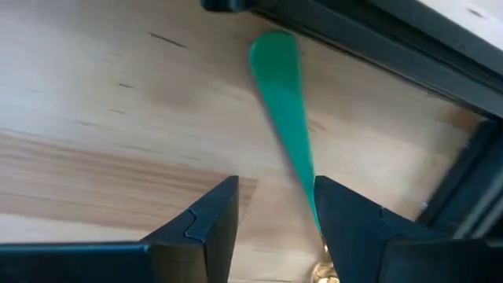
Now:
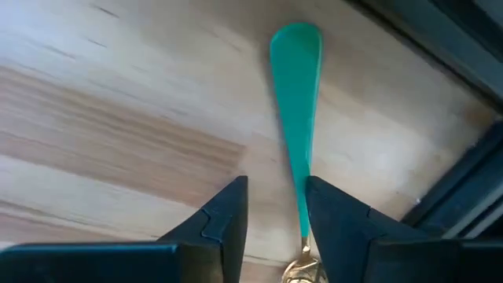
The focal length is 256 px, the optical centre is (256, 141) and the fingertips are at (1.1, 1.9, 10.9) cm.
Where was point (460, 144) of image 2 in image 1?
[452, 147]
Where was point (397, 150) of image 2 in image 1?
[394, 161]
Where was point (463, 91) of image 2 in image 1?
[444, 101]
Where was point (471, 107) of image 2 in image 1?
[454, 113]
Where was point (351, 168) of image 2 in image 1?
[356, 183]
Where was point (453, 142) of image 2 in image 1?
[445, 146]
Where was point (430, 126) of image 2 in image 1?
[420, 136]
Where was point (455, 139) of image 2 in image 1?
[446, 143]
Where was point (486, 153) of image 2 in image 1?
[478, 153]
